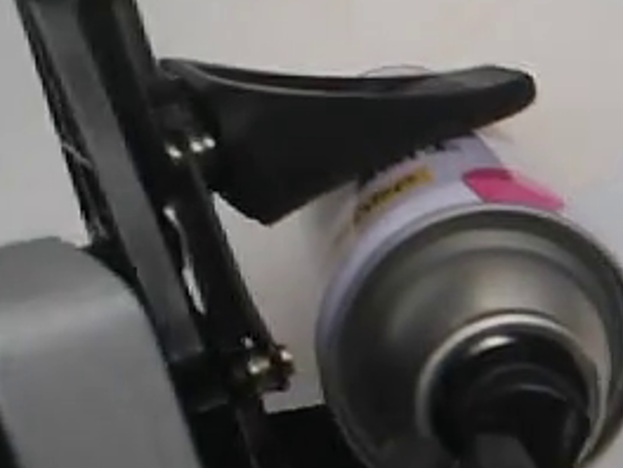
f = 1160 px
Find the distance between the spot at (487,74) and the camera. Answer in cm.

roughly 29.0 cm

From the camera, how far is the spot at (520,13) (cm)?

roughly 45.2 cm

distance camera the spot at (492,180)
Answer in cm.

roughly 24.9 cm

Is the camera more than 22 cm away from the spot at (617,29)?

yes

